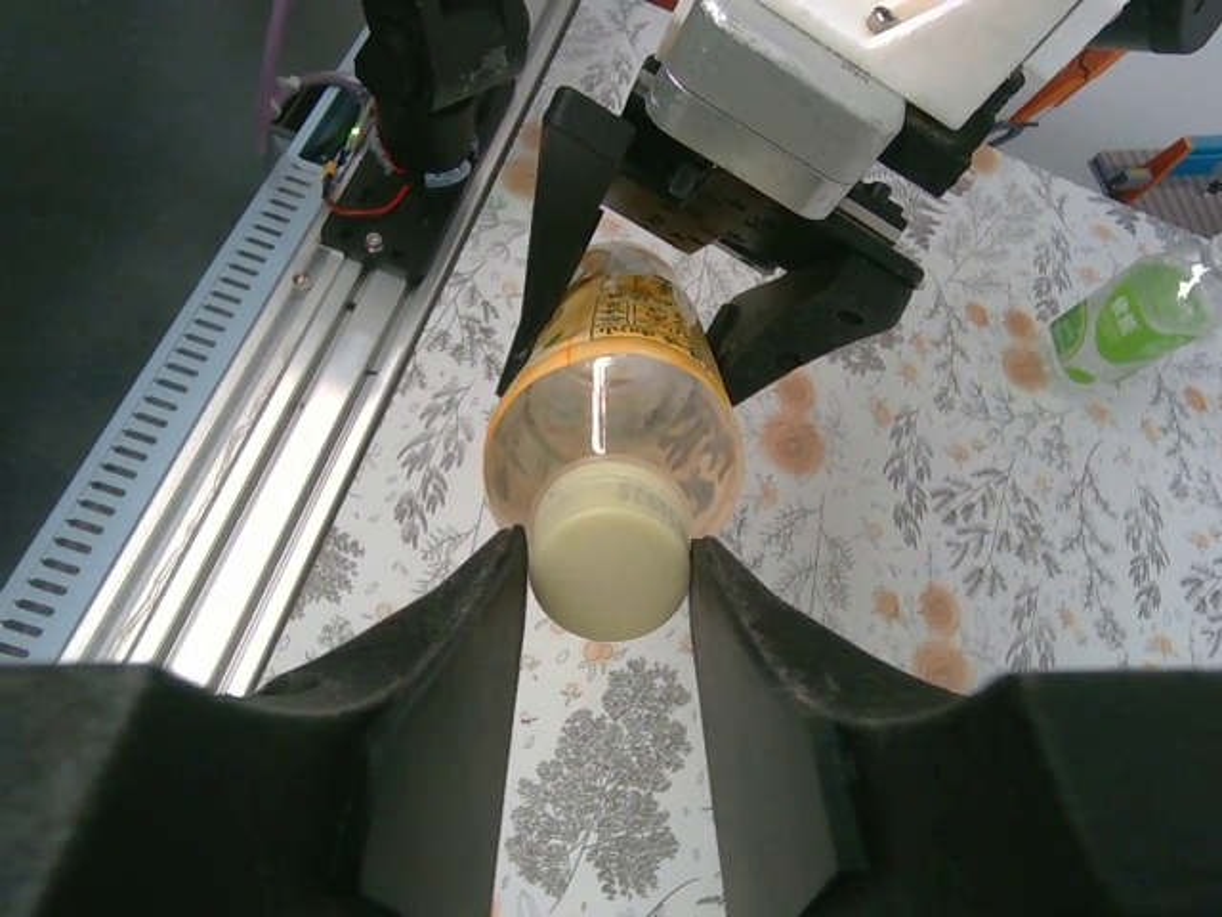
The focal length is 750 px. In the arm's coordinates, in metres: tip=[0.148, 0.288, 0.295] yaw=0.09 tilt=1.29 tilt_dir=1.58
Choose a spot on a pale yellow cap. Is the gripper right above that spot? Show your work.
Pale yellow cap: at (608, 551)
Where the gripper would land: (605, 552)
Gap right in the image ≈ -0.003 m
Gap up in the image ≈ -0.004 m
Image right, in the arm's axes = (cos(yaw), sin(yaw)) = (cos(0.09), sin(0.09)) = (0.996, 0.090)
Image up, in the arm's axes = (-sin(yaw), cos(yaw)) = (-0.090, 0.996)
Move = gap right × image right + gap up × image up = -0.003 × (0.996, 0.090) + (-0.004) × (-0.090, 0.996) = (-0.003, -0.004) m
New position = tip + move = (0.148, 0.288) + (-0.003, -0.004) = (0.145, 0.284) m
Distance to move = √((-0.003)² + (-0.004)²) = 0.005 m
Lined up (within 0.02 m)? 0.005 < 0.02, so yes
